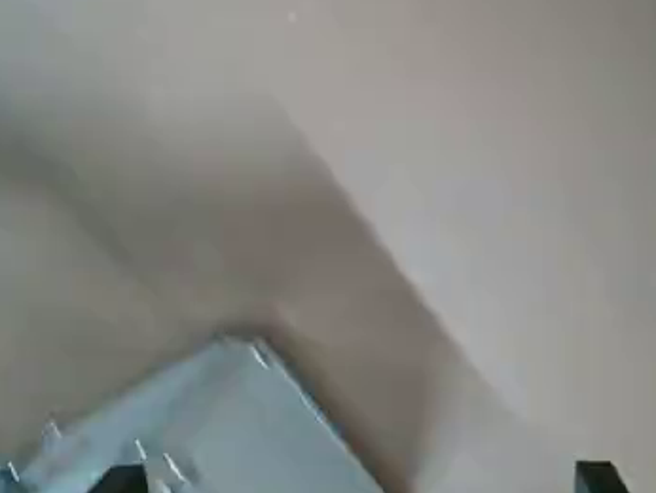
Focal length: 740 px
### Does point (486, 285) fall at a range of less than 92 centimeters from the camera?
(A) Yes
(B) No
(A)

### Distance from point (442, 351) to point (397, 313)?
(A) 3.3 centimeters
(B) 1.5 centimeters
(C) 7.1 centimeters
(A)

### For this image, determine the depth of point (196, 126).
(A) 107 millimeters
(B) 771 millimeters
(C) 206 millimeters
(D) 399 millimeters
(D)

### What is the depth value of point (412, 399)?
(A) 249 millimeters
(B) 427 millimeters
(B)

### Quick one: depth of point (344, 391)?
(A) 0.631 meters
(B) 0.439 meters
(B)

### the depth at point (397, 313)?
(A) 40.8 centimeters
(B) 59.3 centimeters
(A)

